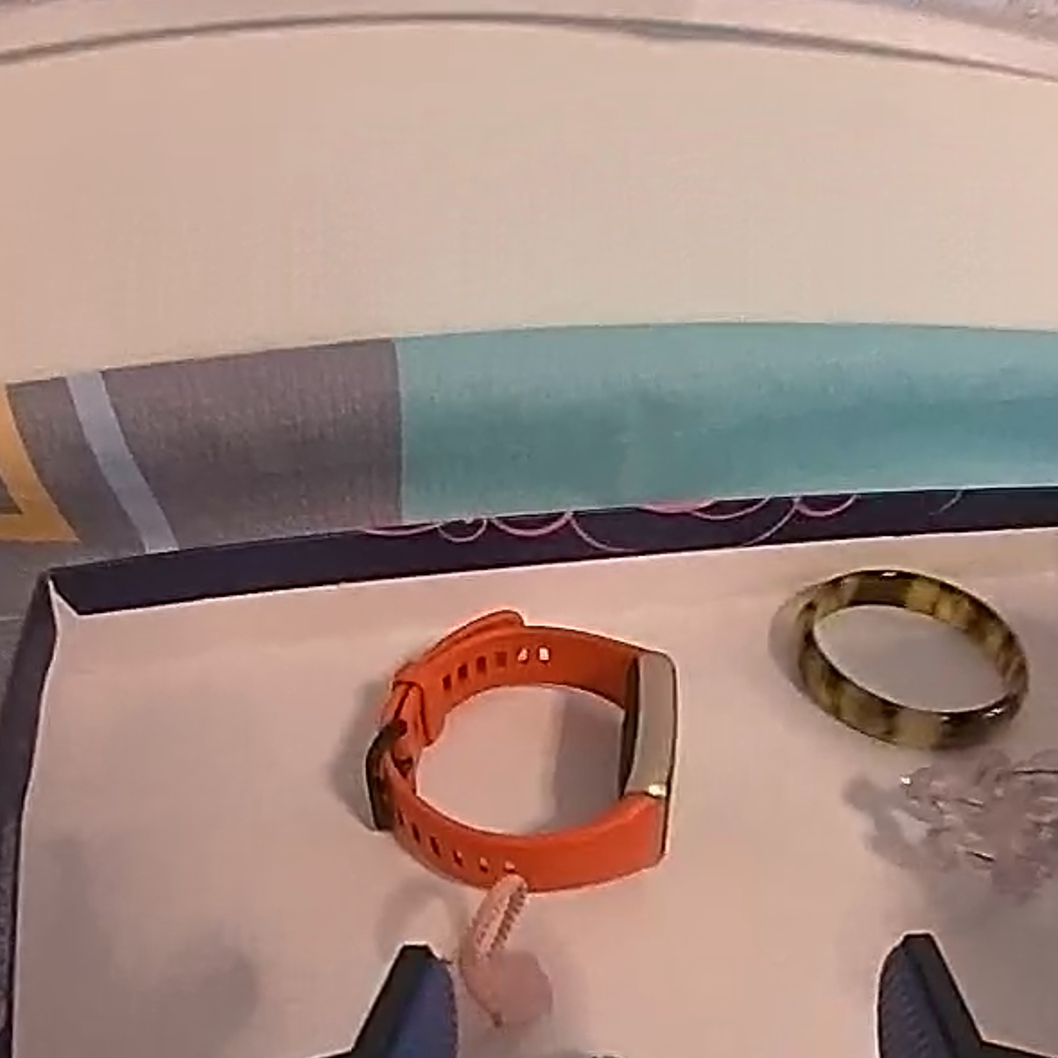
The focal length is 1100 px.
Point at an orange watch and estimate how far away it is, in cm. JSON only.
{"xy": [497, 655], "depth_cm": 24.7}
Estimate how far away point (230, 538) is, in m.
0.302
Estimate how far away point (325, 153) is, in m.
0.265
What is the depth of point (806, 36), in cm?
28.5
